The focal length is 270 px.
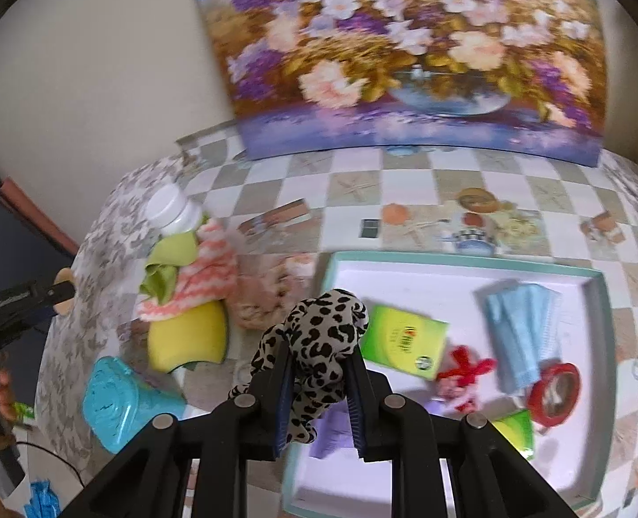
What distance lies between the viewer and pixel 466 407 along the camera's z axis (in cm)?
16.1

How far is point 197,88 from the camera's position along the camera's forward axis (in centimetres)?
41.6

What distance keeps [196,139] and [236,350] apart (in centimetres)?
40.9

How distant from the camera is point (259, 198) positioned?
36.4cm

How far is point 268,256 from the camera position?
30.8cm

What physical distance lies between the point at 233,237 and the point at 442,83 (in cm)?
34.2

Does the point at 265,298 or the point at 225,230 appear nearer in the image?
the point at 265,298

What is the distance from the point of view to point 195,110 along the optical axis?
46.0 cm

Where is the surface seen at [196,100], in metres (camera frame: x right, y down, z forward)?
(-0.243, -0.323, 0.440)

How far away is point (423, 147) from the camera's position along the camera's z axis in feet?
1.116

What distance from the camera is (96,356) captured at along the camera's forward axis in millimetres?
303

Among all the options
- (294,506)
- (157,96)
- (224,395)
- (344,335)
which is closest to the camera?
(344,335)

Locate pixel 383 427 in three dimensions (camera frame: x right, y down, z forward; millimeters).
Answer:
(19, 47, 65)

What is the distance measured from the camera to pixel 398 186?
31.2 centimetres

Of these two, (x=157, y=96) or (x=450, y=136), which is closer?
(x=450, y=136)

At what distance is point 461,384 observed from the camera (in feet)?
0.555

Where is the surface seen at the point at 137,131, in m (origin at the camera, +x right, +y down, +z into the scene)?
(-0.435, -0.319, 0.499)

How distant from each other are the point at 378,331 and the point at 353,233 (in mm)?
122

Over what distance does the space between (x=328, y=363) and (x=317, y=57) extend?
35.9 cm

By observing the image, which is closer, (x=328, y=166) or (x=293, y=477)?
(x=293, y=477)

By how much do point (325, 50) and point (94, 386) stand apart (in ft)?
1.514

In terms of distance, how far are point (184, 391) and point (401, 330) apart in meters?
0.234

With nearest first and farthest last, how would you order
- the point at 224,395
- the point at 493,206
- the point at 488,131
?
the point at 224,395
the point at 493,206
the point at 488,131
